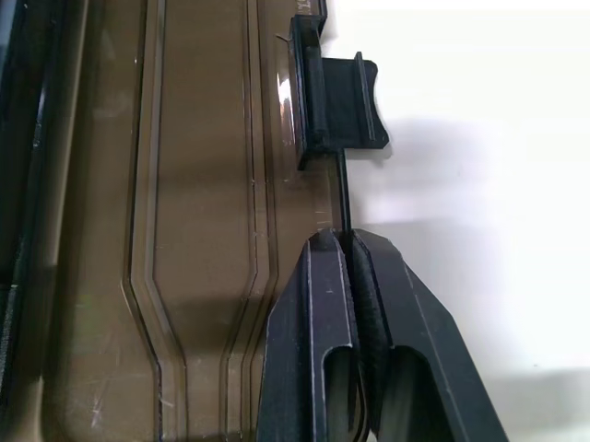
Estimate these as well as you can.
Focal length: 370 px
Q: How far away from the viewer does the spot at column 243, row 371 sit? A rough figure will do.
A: roughly 9 centimetres
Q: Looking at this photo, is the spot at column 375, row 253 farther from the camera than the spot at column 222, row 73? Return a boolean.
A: false
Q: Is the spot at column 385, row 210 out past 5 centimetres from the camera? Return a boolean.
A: true
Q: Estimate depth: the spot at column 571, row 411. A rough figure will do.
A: roughly 10 centimetres
